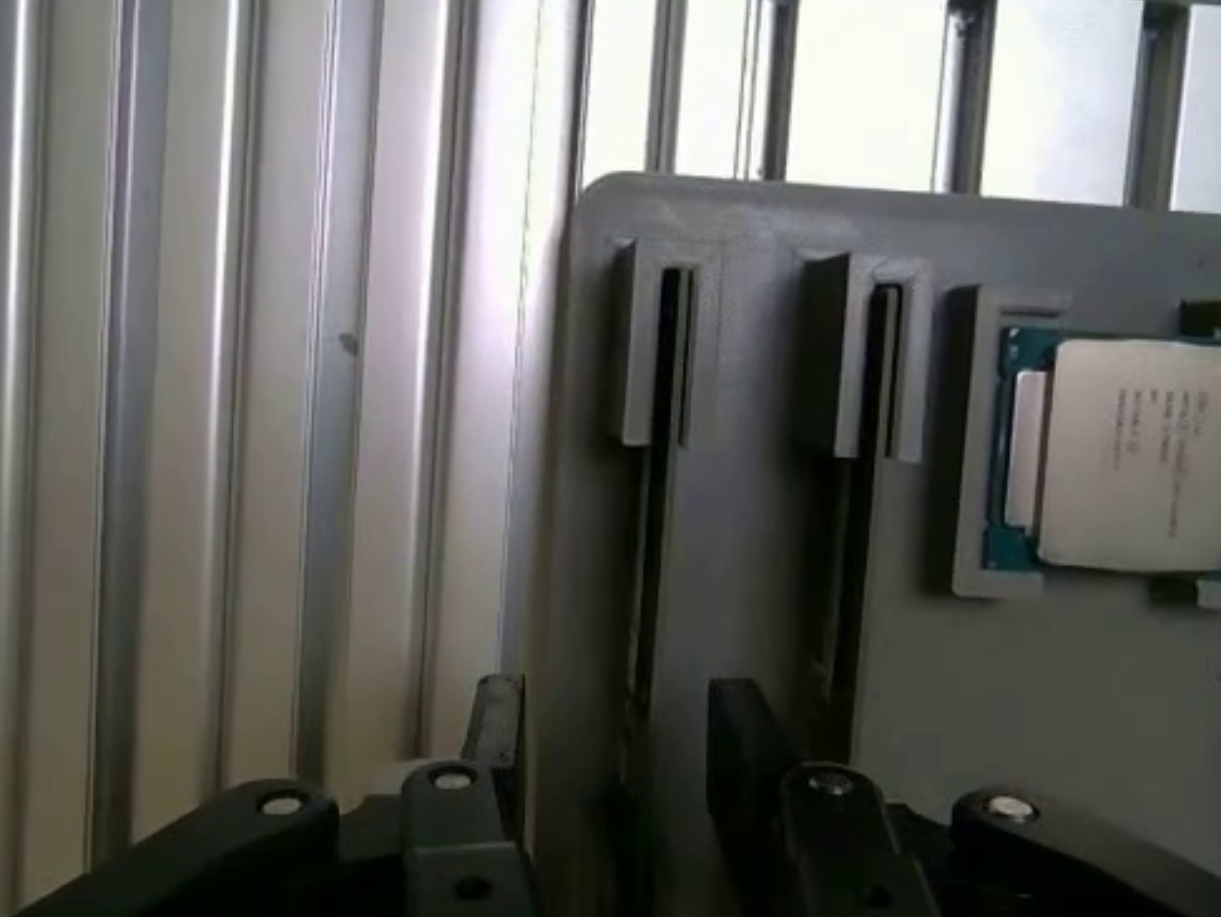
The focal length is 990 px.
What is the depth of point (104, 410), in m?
0.193
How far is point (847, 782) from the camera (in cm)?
10.6
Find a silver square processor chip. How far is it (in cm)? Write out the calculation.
Location: (1146, 413)
Endpoints: (1134, 572), (1155, 342)
Span in pixels = √((1155 − 1134)² + (572 − 342)²) = 231 px
Actual span ≈ 4.2 cm
Distance from the camera = focal length × actual span ÷ span in pixels = 990 × 4.2 ÷ 231 = 18.0 cm
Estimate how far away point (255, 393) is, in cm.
19.3
